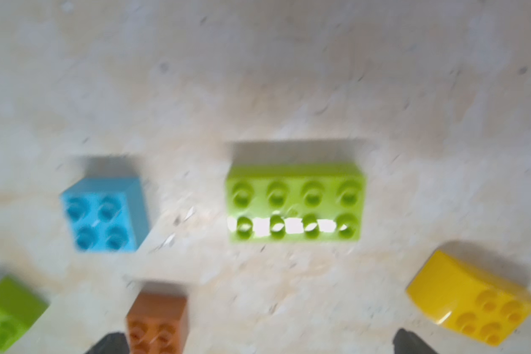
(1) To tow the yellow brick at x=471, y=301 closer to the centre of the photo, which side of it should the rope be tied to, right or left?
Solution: left
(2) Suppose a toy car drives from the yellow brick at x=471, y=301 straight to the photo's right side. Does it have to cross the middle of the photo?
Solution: no
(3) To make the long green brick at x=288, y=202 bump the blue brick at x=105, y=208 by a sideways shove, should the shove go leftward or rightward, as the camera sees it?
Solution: leftward
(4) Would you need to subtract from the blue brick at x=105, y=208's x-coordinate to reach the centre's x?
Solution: no
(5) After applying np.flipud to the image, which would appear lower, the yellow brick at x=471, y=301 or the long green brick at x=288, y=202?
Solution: the long green brick
